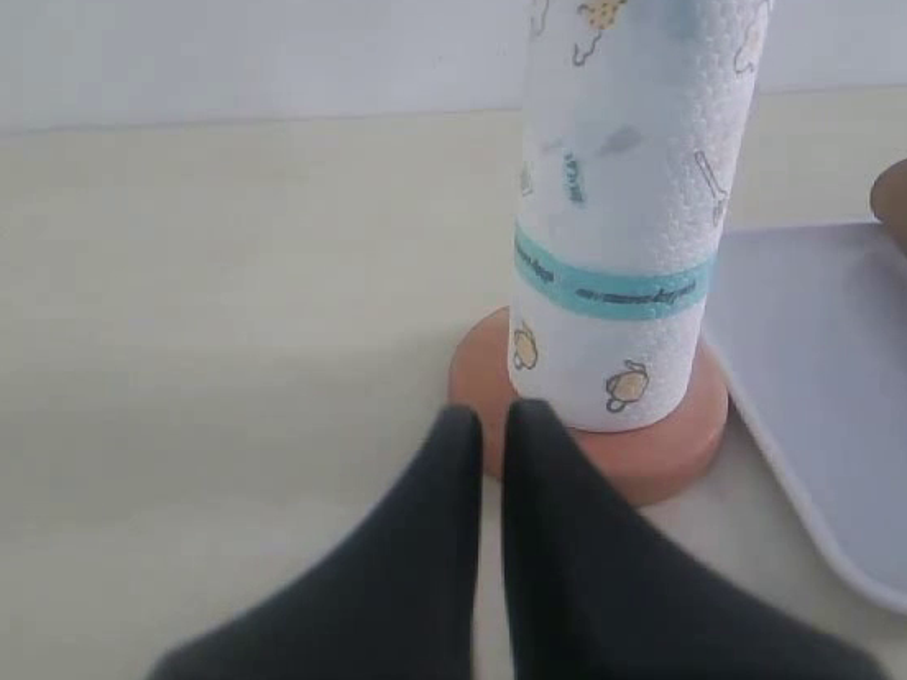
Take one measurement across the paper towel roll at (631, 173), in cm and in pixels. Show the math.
Real size ≈ 7.2 cm
Edge pixels: (521, 167), (732, 180)
Size in the image = sqrt((732 - 521)^2 + (180 - 167)^2) = 211 px
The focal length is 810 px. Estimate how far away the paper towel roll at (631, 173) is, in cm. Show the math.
Distance = focal length * real size / size in the image = 810 * 7.2 / 211 = 27.6 cm
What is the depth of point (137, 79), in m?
0.62
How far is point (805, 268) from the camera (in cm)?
49.3
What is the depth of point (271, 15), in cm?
60.8
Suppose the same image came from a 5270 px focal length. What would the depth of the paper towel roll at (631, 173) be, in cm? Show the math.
Distance = focal length * real size / size in the image = 5270 * 7.2 / 211 = 179.8 cm
